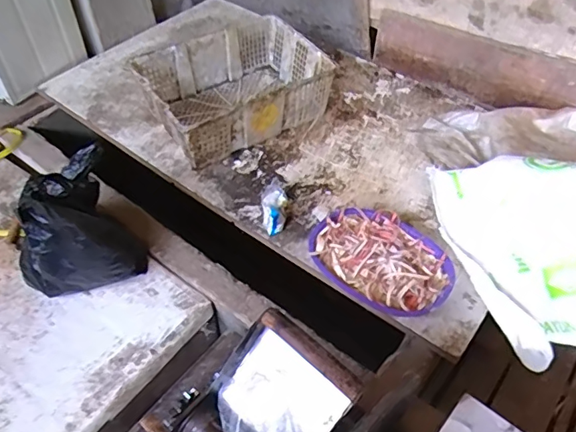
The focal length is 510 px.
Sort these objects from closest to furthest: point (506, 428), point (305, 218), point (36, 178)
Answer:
point (506, 428) → point (36, 178) → point (305, 218)

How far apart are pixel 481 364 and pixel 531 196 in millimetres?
407

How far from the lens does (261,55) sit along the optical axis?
5.308 ft

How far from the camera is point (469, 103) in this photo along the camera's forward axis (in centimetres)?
152.8

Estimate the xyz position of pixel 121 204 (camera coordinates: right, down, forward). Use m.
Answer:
(-0.421, -0.030, 1.291)

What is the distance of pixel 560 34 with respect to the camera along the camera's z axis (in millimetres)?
1322

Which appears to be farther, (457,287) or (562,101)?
(562,101)

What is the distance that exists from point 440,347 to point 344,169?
0.535m

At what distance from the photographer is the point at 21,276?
44.42 inches

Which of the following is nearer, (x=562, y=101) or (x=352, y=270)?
(x=352, y=270)

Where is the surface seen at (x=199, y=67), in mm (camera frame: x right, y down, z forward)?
(-262, -441, 1512)

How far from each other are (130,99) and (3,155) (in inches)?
15.25

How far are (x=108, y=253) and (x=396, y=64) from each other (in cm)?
109.8

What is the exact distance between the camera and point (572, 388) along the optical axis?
3.656 feet

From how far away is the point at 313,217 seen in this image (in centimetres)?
123.0

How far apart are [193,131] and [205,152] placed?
0.083m

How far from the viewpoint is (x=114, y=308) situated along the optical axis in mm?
1090

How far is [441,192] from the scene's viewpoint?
110.3 cm

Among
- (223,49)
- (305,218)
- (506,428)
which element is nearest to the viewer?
(506,428)

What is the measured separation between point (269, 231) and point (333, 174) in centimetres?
26.4

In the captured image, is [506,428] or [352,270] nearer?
[506,428]

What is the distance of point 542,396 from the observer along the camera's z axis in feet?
3.658

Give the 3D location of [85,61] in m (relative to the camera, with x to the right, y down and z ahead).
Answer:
(-0.666, -0.507, 1.678)
